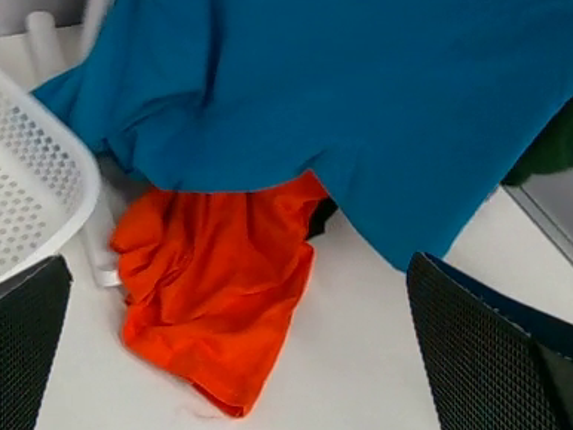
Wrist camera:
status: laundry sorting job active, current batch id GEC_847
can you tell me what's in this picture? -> some brightly coloured fabric items on a white surface, with a white basket at the left and dark gripper jaws in the bottom corners.
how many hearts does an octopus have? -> an octopus has three hearts.
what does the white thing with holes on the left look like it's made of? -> it looks like it's made of plastic.
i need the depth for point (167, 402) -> The image puts point (167, 402) at a depth of 50.3cm.
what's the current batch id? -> it's GEC_847
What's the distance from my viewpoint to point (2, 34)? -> Point (2, 34) sits 66.4cm from the camera.
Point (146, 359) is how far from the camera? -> The camera sees point (146, 359) at a depth of 51.3cm.
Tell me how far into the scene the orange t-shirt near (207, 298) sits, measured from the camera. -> In this image, the depth of the orange t-shirt near (207, 298) is roughly 55.3cm.
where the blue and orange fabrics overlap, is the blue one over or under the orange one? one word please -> over
